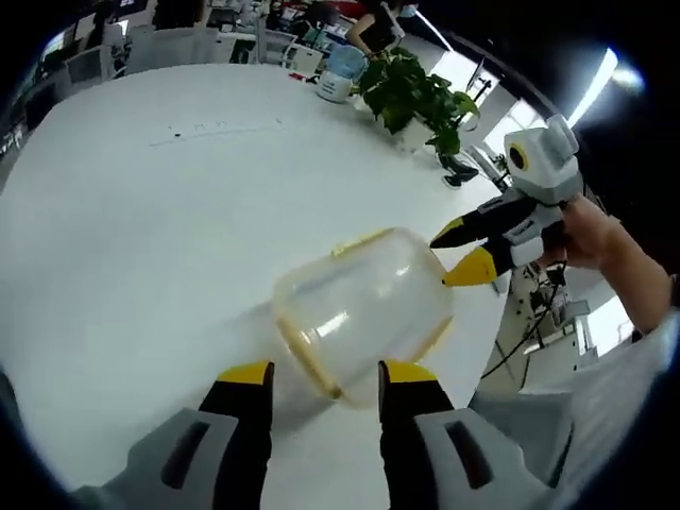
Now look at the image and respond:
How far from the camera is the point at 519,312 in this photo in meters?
2.240

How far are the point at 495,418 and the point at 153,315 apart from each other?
0.436 meters

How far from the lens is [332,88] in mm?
571

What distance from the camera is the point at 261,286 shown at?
20.8 centimetres

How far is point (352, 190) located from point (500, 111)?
567.4cm

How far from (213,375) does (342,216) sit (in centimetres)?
25.2

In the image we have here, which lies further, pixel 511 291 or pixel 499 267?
pixel 511 291

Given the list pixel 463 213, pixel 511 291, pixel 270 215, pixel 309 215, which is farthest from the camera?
pixel 511 291

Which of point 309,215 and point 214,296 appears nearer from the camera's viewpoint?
point 214,296

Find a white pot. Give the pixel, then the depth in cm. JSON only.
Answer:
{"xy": [340, 80], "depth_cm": 54.8}

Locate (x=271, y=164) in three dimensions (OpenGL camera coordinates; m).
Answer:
(-0.097, 0.141, -0.307)

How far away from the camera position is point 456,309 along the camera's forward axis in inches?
12.64

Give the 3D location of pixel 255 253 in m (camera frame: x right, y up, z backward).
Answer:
(-0.083, 0.005, -0.223)

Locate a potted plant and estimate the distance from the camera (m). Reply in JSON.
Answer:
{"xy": [409, 90], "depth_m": 0.426}

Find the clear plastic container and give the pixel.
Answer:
(361,308)

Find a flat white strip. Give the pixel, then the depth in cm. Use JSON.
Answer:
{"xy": [218, 130], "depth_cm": 30.1}

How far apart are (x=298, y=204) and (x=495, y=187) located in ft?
4.928

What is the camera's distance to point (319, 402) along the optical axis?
6.74 inches

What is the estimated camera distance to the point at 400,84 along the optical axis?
1.420 feet

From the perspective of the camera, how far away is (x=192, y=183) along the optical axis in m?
0.230

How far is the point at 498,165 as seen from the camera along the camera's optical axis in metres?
2.848

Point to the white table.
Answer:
(128, 244)
